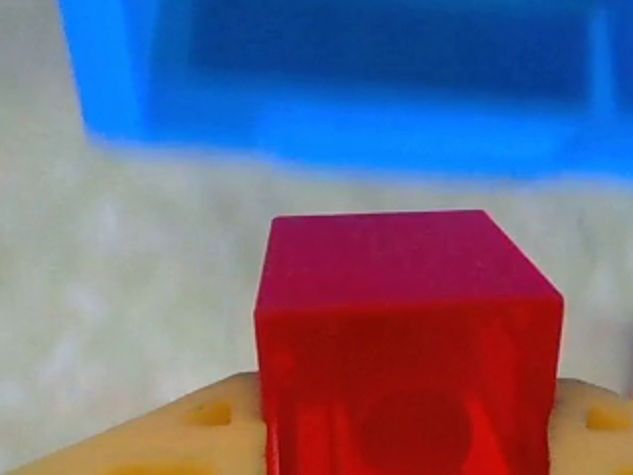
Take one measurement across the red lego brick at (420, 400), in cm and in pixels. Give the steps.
Real span: about 2.9 cm
Edge pixels: (263, 407), (552, 395)
Apparent span = sqrt((552 - 263)^2 + (407 - 395)^2) = 289 px
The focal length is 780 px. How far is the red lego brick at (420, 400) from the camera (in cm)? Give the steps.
Distance = focal length * real span / apparent span = 780 * 2.9 / 289 = 7.8 cm
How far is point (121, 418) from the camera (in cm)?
21.2
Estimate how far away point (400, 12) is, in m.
0.238
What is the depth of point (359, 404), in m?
0.076
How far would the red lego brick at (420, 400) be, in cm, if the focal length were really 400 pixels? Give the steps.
Distance = focal length * real span / apparent span = 400 * 2.9 / 289 = 4.0 cm
